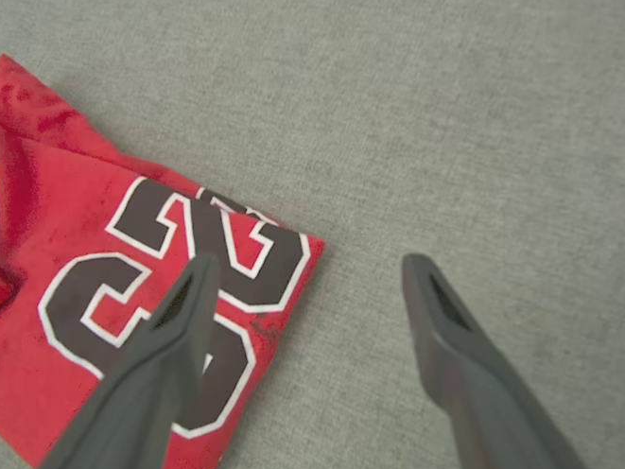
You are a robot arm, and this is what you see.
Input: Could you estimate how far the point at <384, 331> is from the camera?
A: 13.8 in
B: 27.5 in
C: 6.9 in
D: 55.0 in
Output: C
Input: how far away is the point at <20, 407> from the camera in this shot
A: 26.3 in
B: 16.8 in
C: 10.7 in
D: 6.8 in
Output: D
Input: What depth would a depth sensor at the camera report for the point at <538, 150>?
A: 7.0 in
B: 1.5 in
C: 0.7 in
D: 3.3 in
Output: A
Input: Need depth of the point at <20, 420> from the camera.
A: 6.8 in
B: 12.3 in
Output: A
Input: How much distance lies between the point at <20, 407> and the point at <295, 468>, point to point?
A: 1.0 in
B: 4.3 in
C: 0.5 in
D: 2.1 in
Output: B
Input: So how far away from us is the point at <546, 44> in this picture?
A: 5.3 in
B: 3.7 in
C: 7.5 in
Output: C
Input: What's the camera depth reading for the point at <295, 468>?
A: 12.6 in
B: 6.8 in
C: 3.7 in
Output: B
